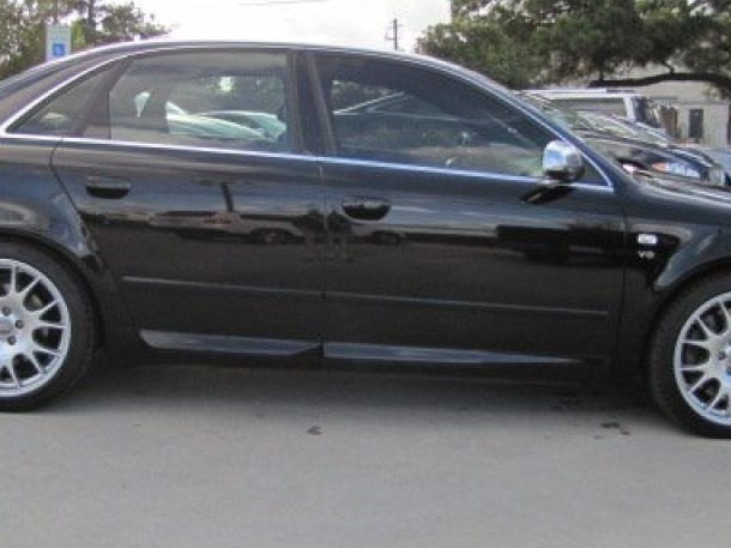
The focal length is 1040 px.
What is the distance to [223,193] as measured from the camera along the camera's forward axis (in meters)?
4.52

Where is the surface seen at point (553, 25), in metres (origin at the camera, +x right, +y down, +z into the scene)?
(5.16, -6.82, 28.41)

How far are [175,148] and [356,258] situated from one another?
95cm

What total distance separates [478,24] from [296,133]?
89.3 ft

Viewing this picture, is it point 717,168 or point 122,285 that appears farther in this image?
point 717,168

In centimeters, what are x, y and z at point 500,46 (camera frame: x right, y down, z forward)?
(460, -777, 3527)

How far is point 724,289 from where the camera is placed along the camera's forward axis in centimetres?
453

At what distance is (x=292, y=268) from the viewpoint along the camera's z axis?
4506mm

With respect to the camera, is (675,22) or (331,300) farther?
(675,22)

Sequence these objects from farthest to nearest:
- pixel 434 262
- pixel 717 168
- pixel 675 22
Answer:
pixel 675 22 → pixel 717 168 → pixel 434 262

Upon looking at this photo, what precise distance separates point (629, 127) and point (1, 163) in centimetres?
956

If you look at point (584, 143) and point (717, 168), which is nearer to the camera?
point (584, 143)

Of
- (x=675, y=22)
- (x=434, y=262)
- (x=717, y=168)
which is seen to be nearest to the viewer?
(x=434, y=262)

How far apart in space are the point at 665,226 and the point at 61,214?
104 inches

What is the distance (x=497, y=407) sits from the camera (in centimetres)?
501

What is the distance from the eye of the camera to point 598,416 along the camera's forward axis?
16.1ft

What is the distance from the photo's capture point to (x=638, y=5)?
1103 inches

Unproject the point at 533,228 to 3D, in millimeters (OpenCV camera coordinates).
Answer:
(723, -197, 4480)

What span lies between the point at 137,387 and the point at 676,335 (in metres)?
2.57

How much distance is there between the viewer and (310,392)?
5.15m

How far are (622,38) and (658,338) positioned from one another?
2456 cm

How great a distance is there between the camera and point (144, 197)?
453 centimetres

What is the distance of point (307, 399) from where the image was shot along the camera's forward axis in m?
5.03
